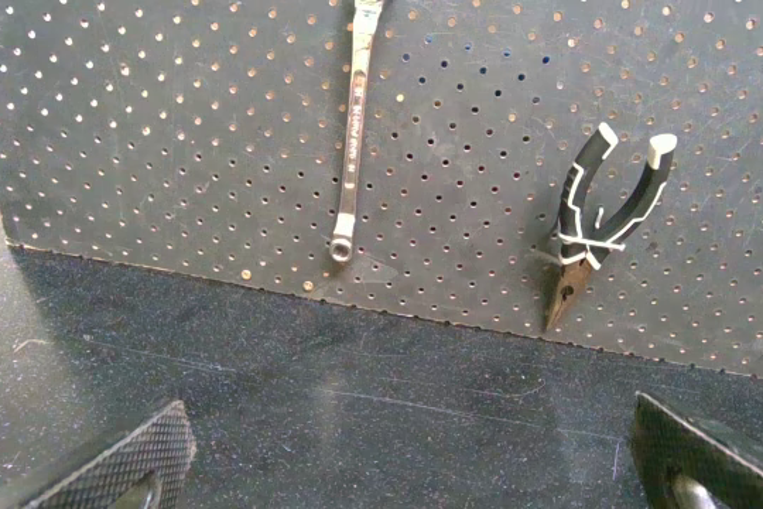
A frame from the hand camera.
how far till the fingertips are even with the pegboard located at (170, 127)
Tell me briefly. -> About 0.257 meters.
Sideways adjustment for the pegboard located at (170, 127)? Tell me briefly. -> About 0.185 meters to the left, I think.
